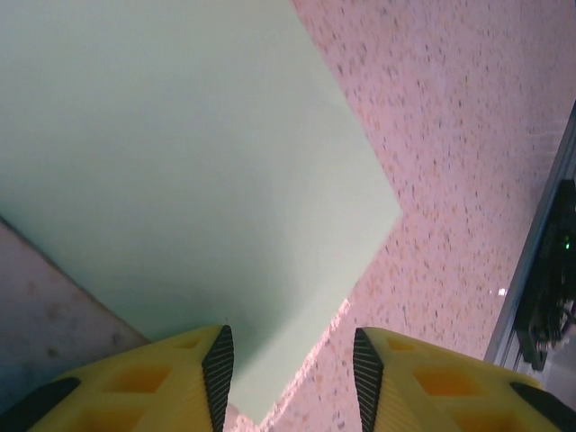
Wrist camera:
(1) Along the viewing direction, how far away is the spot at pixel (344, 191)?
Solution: 13.3 centimeters
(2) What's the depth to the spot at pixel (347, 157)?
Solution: 13.4 centimeters
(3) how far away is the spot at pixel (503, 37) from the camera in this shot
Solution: 24.4 centimeters
